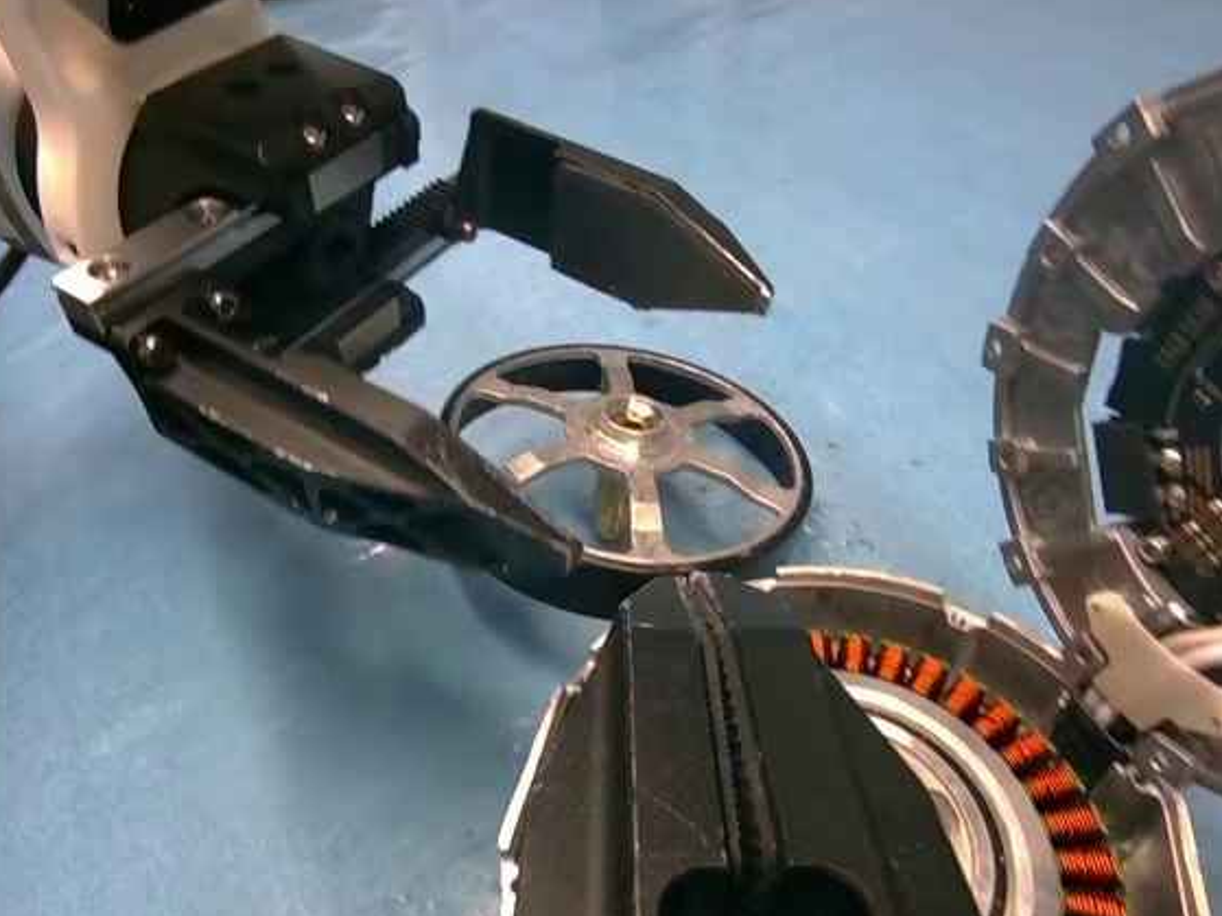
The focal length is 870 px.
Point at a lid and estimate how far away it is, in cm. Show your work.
Pixel: (1166, 584)
Endpoints: (1142, 99), (1142, 755)
Span in the image = 755 - 99 = 656 px
Real span ≈ 9.0 cm
Distance = focal length * real span / span in the image = 870 * 9.0 / 656 = 11.9 cm
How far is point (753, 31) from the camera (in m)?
0.449
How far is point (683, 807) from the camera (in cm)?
6.3
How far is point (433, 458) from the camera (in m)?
0.136
